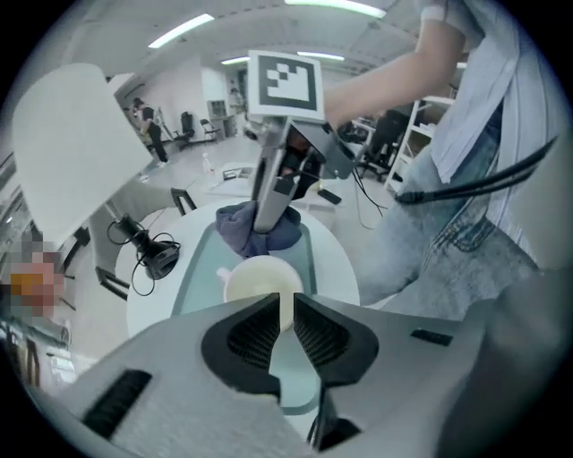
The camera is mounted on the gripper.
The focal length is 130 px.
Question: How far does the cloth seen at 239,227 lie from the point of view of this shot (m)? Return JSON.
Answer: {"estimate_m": 0.137}

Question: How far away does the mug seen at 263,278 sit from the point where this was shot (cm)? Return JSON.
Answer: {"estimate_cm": 14.3}

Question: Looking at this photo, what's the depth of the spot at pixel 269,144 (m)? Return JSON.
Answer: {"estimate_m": 0.133}

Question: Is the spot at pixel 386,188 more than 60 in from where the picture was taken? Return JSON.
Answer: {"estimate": true}

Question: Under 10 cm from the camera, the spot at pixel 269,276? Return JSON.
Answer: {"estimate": false}

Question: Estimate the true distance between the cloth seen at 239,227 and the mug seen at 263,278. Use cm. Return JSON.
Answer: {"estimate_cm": 6.2}

